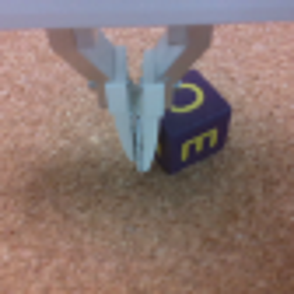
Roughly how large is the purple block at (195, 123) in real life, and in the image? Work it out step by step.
Physical size ≈ 4.4 cm
Opposite edges: (176, 168), (212, 88)
Apparent size = √((212 - 176)² + (168 - 88)²) = 88 px
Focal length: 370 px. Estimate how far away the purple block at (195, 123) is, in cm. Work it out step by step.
Distance from the camera = focal length · physical size / apparent size = 370 · 4.4 / 88 = 18.5 cm
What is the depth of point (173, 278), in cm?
16.3
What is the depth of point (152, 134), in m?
0.23
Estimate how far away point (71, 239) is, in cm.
17.6
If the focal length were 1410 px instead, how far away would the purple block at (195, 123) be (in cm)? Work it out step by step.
Distance from the camera = focal length · physical size / apparent size = 1410 · 4.4 / 88 = 70.5 cm
